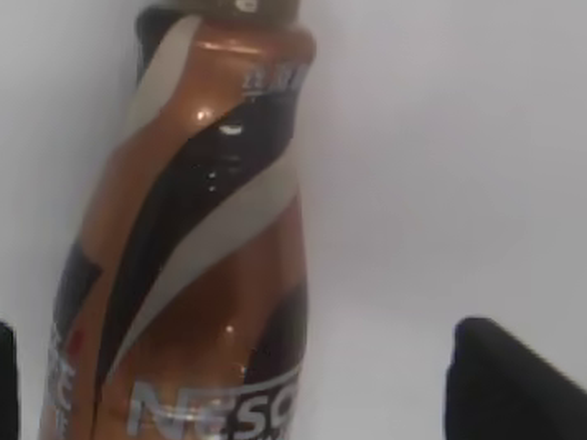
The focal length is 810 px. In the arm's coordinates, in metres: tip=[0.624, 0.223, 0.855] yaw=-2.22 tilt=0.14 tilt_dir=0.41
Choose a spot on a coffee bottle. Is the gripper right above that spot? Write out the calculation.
Coffee bottle: at (190, 274)
Spot straight below the gripper: (253, 266)
Error right in the picture ~ -0.012 m
Error up in the picture ~ 0.000 m
Picture right, in the arm's axes = (cos(yaw), sin(yaw)) = (cos(-2.22), sin(-2.22)) = (-0.605, -0.797)
Picture up, in the arm's axes = (-sin(yaw), cos(yaw)) = (0.797, -0.605)
Move = error right * picture right + error up * picture up = -0.012 * (-0.605, -0.797) + 0.000 * (0.797, -0.605) = (0.007, 0.010) m
Goal = tip + move = (0.624, 0.223) + (0.007, 0.010) = (0.631, 0.233) m
Length of the move = sqrt(0.007**2 + 0.010**2) = 0.012 m
Lined up (within 0.02 m)? 0.012 < 0.02, so yes
